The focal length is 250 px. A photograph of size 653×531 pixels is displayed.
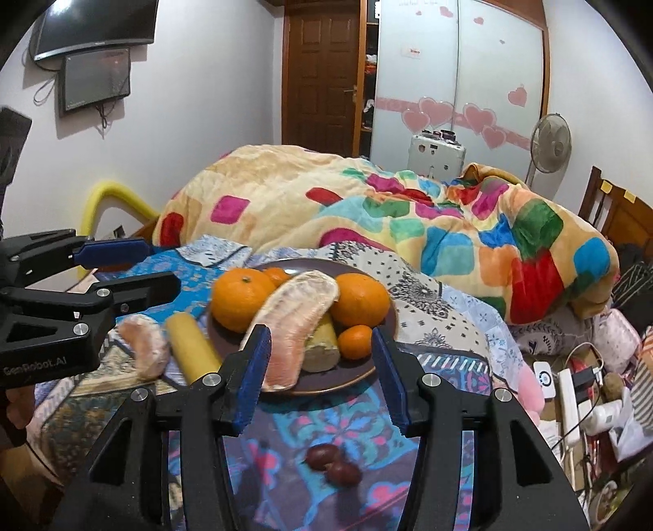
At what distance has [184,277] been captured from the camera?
1.039ft

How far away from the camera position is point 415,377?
79 mm

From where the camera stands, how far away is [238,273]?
0.761 ft

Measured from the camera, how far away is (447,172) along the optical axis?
1.374m

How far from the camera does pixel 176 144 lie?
126.9 centimetres

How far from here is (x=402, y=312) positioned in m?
0.268

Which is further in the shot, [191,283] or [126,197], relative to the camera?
[126,197]

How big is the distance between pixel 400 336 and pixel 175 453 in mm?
239

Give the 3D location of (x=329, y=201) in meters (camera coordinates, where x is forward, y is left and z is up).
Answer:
(0.605, -0.026, 0.169)

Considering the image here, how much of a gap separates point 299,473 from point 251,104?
2.543 m

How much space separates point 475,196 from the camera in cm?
76.1

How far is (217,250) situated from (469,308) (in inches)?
19.10

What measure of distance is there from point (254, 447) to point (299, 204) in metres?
0.492

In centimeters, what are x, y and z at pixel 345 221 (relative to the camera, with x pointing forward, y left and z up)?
(46.3, -5.0, 9.3)

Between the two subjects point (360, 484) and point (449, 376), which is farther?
point (449, 376)

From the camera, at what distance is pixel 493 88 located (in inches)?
45.66

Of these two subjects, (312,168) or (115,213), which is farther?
(115,213)
